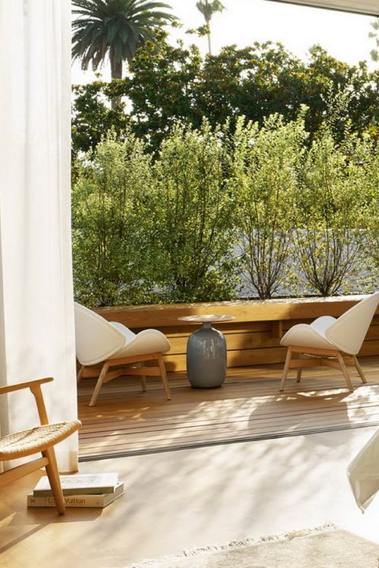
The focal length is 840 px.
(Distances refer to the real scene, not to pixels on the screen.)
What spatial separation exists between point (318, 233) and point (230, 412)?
4.01 metres

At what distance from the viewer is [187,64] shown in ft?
37.6

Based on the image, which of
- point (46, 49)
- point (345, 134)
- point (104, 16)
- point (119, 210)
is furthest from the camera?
point (104, 16)

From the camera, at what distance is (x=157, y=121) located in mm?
11156

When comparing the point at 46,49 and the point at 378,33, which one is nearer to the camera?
the point at 46,49

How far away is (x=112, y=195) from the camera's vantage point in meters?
8.77

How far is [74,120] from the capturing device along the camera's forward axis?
34.5 feet

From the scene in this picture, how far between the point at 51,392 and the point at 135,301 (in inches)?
177

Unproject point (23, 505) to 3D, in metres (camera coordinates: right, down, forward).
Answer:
(-0.79, 1.06, 4.02)

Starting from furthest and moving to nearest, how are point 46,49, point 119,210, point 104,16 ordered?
point 104,16
point 119,210
point 46,49

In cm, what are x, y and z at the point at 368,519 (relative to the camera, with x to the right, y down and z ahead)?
(77, 101, 361)

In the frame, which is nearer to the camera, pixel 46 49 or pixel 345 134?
pixel 46 49

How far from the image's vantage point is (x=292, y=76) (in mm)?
11807

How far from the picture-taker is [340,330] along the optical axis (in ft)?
22.0

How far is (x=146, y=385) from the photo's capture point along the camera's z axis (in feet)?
23.9

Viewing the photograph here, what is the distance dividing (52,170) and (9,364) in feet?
3.51

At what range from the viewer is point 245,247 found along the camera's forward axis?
9441 millimetres

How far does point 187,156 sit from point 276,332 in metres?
2.15

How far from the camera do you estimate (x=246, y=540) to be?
336 cm

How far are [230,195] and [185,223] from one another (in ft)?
2.06

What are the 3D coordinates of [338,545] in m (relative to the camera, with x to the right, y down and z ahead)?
(0.58, 1.02, 3.29)

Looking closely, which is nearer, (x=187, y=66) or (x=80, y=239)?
(x=80, y=239)

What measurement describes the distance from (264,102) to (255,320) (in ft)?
14.8
